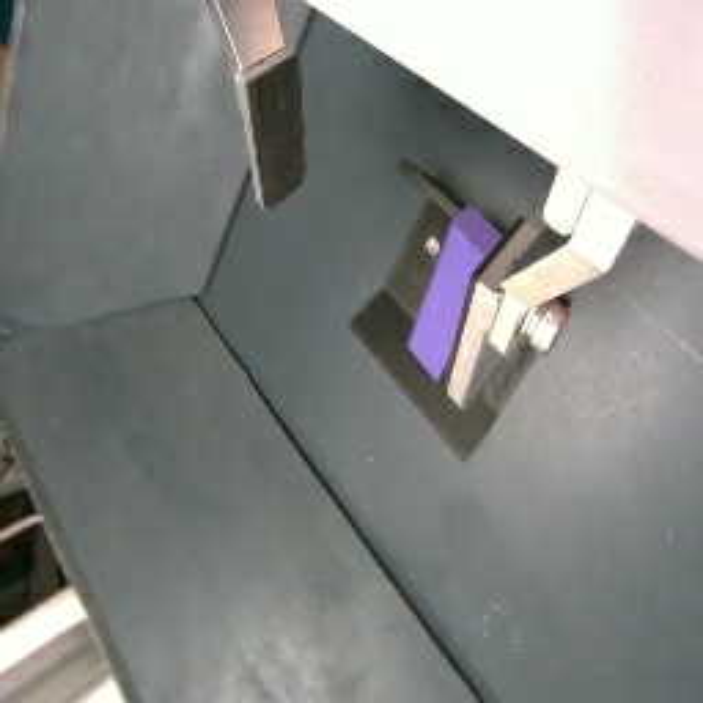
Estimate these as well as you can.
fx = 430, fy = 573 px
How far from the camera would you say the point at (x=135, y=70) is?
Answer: About 0.381 meters.
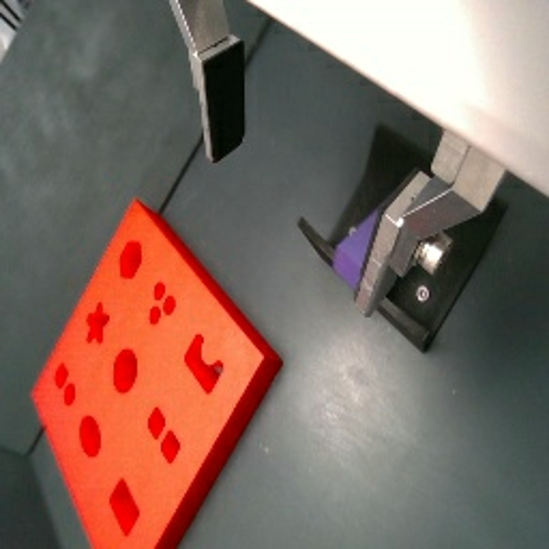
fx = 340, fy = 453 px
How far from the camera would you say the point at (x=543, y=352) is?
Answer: About 0.259 meters.
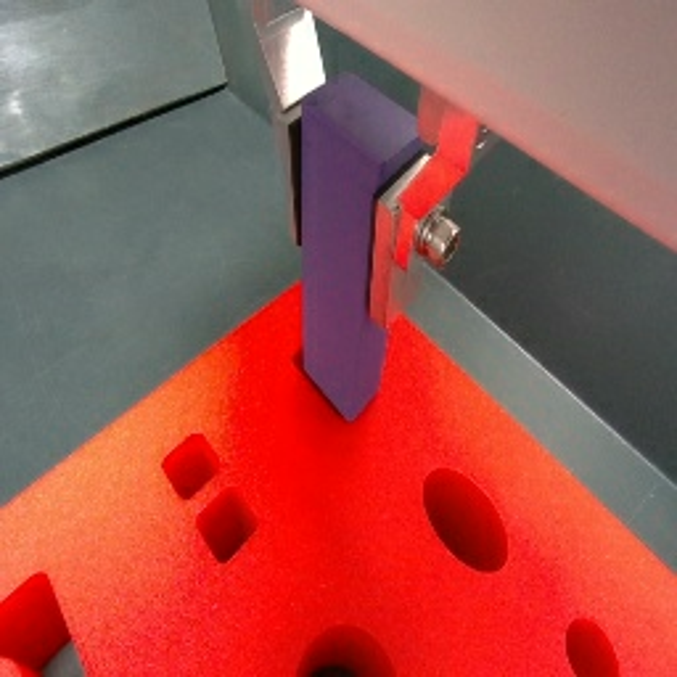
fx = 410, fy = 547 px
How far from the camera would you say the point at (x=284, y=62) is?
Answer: About 0.124 meters.
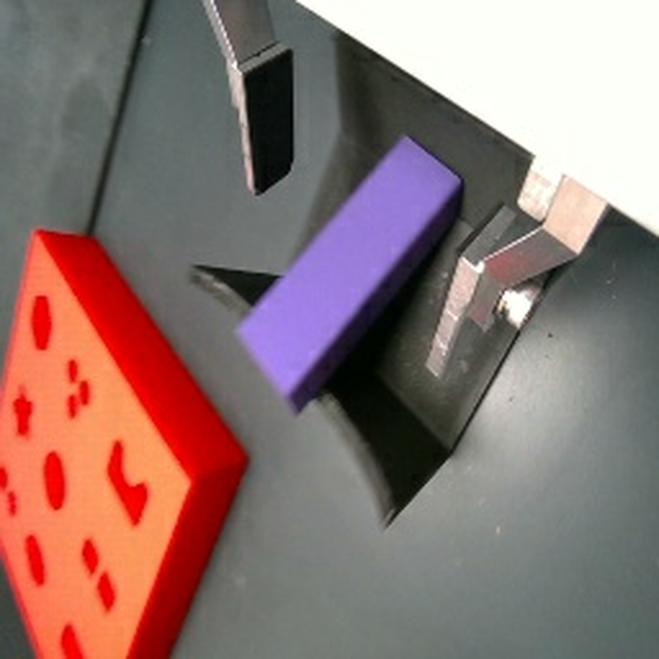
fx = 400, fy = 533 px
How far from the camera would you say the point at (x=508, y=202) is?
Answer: About 0.161 meters.
